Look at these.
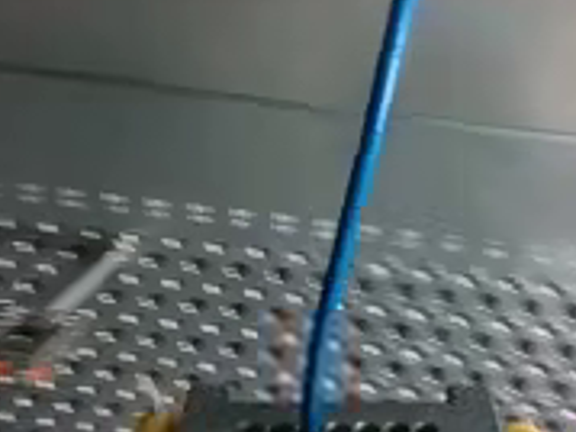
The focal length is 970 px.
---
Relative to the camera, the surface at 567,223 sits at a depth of 446 millimetres.
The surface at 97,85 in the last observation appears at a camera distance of 452 millimetres.
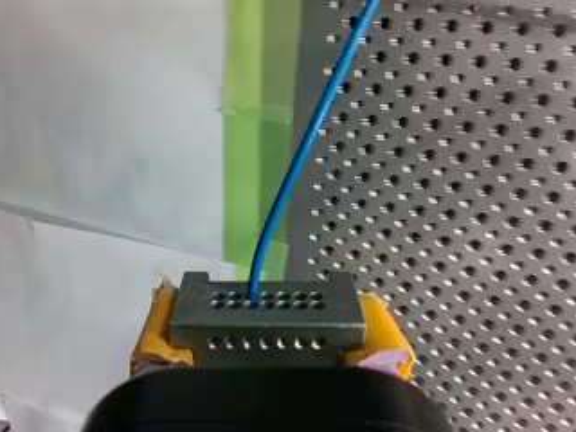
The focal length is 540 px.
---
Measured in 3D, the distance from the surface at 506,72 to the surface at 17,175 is 390 millimetres.
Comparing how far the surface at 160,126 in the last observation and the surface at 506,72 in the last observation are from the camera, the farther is the surface at 160,126 in the last observation.
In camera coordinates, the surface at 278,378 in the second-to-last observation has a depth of 473 millimetres.
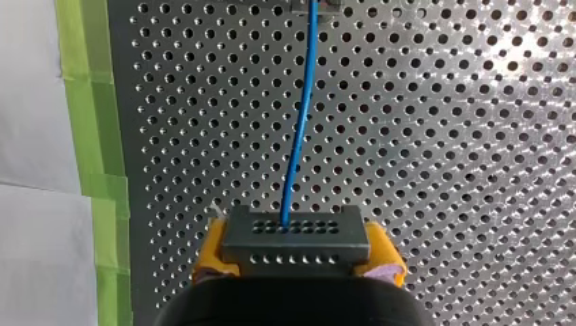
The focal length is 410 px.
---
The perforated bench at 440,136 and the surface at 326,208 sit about 125 millimetres from each other.
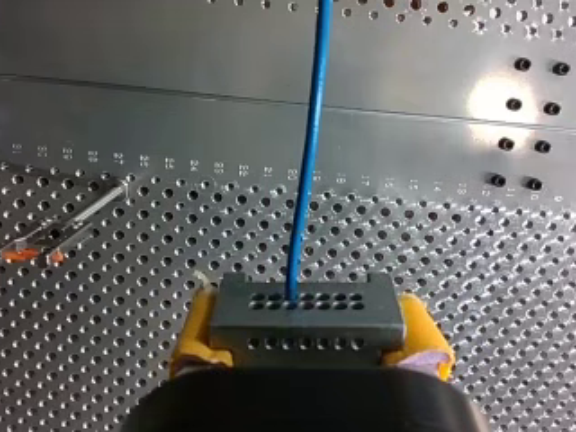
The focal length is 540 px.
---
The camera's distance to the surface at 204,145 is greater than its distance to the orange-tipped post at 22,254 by 142 millimetres.
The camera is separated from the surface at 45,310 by 476 millimetres.
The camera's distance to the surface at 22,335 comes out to 484 millimetres.
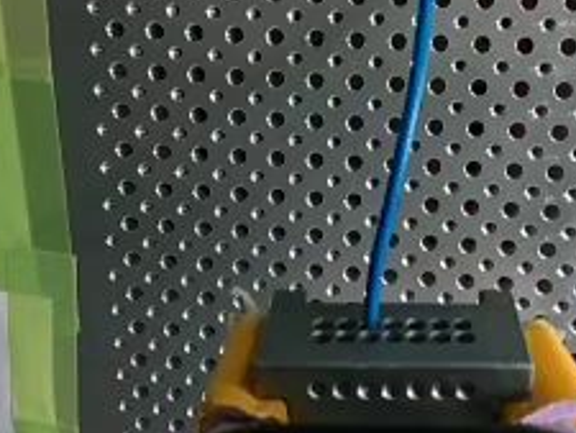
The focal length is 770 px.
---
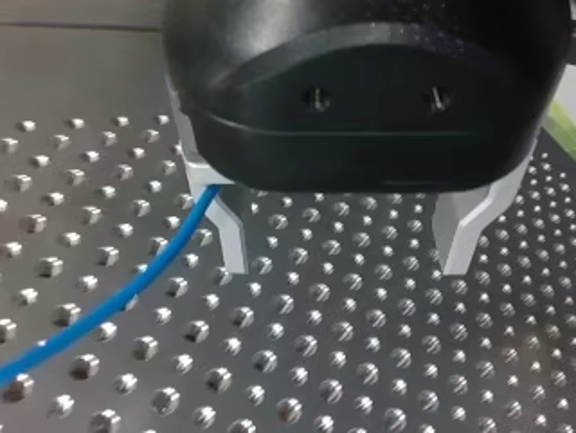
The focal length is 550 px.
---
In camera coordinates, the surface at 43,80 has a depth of 255 millimetres.
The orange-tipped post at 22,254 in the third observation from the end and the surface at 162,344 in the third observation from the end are 219 millimetres apart.
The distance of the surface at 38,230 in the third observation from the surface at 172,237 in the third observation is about 153 millimetres.
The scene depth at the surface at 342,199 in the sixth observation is 283 millimetres.
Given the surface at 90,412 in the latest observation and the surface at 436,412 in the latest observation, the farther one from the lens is the surface at 436,412 in the latest observation.
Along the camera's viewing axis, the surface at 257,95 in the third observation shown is 377 millimetres out.
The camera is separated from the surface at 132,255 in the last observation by 214 millimetres.
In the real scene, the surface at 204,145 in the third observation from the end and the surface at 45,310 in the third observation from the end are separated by 204 millimetres, point to point.
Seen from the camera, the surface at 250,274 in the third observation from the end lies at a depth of 467 millimetres.
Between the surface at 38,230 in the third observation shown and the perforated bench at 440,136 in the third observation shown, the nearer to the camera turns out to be the perforated bench at 440,136 in the third observation shown.
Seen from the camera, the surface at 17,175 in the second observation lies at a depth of 461 millimetres.
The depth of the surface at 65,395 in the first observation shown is 484 millimetres.
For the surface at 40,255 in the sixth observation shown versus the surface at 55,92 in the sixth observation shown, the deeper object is the surface at 55,92 in the sixth observation shown.
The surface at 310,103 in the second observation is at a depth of 374 millimetres.
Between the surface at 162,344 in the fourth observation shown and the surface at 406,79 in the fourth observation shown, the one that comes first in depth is the surface at 406,79 in the fourth observation shown.
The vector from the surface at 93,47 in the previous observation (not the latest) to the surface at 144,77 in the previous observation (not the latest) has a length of 29 millimetres.
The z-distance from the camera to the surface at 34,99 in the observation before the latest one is 417 millimetres.
